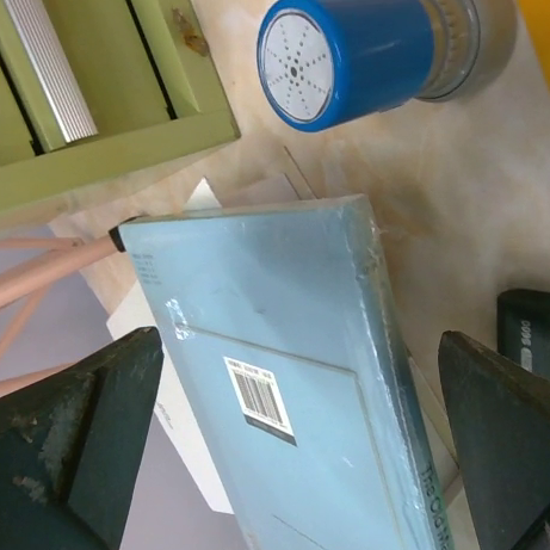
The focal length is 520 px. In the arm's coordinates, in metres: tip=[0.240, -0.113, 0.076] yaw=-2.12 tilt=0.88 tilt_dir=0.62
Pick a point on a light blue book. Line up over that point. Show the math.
Light blue book: pixel (264, 279)
Going straight down, the gripper lands at: (316, 332)
Gap right in the image ≈ -0.024 m
Gap up in the image ≈ 0.008 m
Image right, in the arm's axes = (cos(yaw), sin(yaw)) = (cos(-2.12), sin(-2.12)) = (-0.522, -0.853)
Image up, in the arm's axes = (-sin(yaw), cos(yaw)) = (0.853, -0.522)
Move = gap right × image right + gap up × image up = -0.024 × (-0.522, -0.853) + 0.008 × (0.853, -0.522) = (0.019, 0.016) m
New position = tip + move = (0.240, -0.113) + (0.019, 0.016) = (0.259, -0.097) m
Distance to move = √(0.019² + 0.016²) = 0.025 m
Lined up before moving (within 0.02 m)? 0.025 ≥ 0.02, so no
